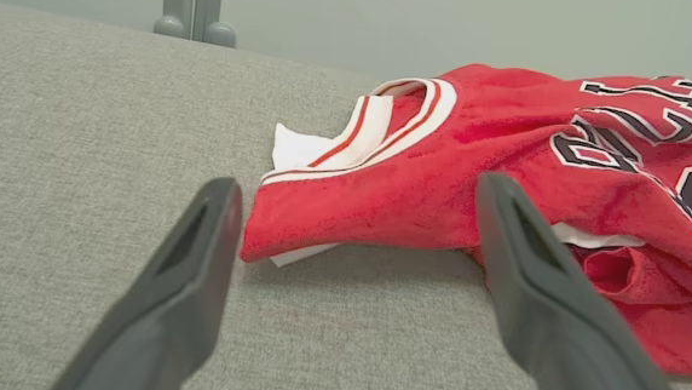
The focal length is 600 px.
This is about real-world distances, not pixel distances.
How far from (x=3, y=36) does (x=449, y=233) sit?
0.976 feet

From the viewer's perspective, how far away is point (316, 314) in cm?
24.9

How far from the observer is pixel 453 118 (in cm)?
28.2

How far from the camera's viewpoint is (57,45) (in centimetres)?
35.9

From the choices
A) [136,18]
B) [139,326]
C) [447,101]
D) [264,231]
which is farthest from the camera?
[136,18]

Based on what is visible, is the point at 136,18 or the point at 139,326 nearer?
the point at 139,326

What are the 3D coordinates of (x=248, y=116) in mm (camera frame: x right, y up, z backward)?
(-57, 46, -343)

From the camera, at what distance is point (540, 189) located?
25.5 centimetres

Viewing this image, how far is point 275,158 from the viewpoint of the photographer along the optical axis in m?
0.308

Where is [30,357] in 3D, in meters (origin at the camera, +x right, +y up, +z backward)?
(-0.109, -0.056, -0.206)

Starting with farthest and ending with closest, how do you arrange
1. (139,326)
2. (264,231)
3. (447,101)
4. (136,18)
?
1. (136,18)
2. (447,101)
3. (264,231)
4. (139,326)

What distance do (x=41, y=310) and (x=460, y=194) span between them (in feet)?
0.548

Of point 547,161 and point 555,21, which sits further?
point 555,21

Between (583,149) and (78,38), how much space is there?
1.022ft

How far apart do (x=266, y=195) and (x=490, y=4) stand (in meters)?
0.496

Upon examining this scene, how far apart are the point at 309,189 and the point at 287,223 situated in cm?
2.2

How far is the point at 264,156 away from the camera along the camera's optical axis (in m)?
0.318

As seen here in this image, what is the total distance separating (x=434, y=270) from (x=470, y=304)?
0.022 meters

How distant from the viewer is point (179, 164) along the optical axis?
295mm

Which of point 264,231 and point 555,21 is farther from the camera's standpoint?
point 555,21

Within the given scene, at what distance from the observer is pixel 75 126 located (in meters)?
0.299

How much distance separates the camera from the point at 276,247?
0.235 meters

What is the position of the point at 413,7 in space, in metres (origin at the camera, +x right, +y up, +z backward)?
(0.075, 0.211, -0.657)
